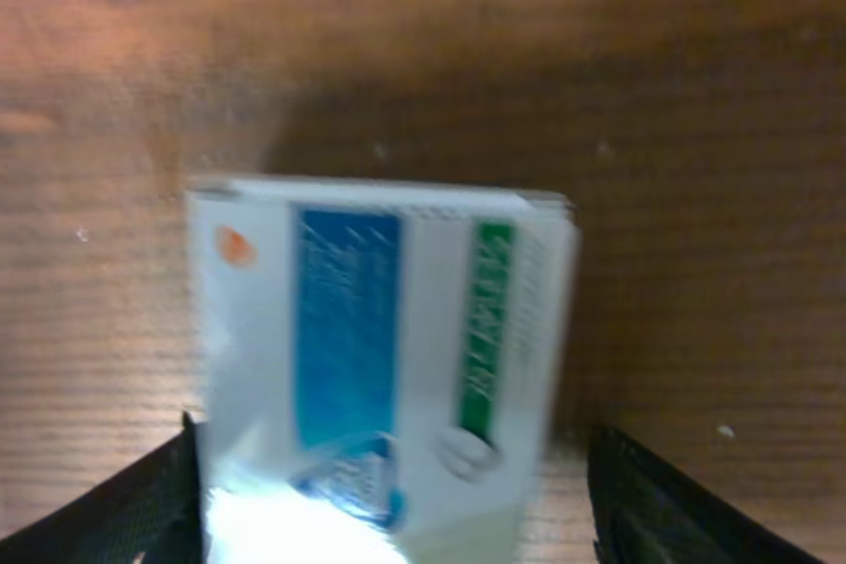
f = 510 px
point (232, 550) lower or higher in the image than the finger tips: lower
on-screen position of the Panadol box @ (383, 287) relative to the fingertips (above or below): above
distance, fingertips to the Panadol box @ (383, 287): 4.4 cm
